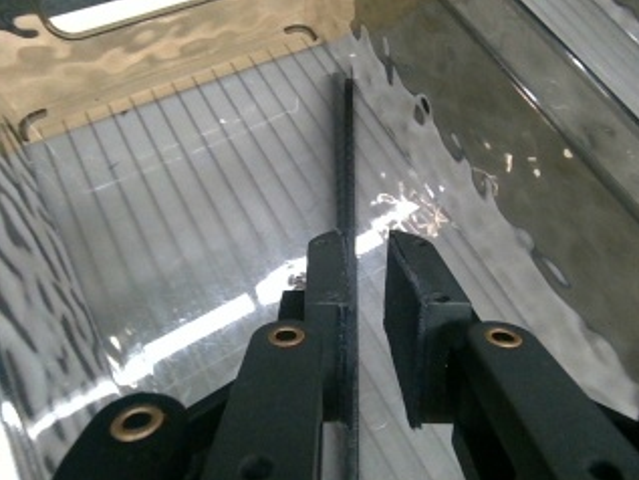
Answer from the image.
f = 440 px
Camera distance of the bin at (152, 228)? around 18.1cm
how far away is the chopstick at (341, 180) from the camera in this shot around 19.7cm
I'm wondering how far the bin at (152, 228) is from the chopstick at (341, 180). around 8.3cm
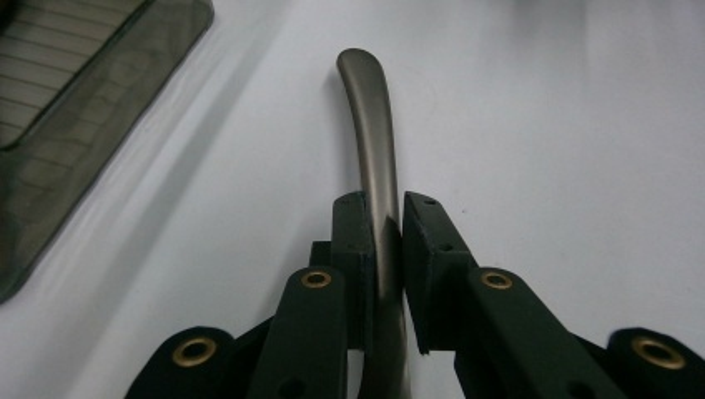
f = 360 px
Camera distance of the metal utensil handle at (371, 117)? around 12.6cm
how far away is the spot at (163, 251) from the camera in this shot around 12.1cm
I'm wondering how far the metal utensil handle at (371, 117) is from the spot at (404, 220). around 4.6cm
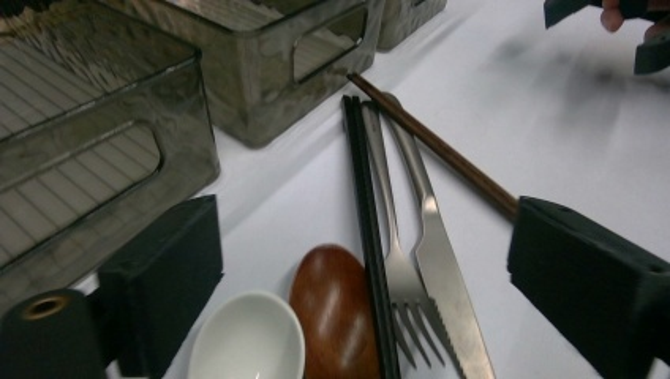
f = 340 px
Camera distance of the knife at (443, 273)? around 17.6cm
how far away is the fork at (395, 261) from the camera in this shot around 17.8cm
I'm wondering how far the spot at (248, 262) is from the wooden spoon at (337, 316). around 5.6cm
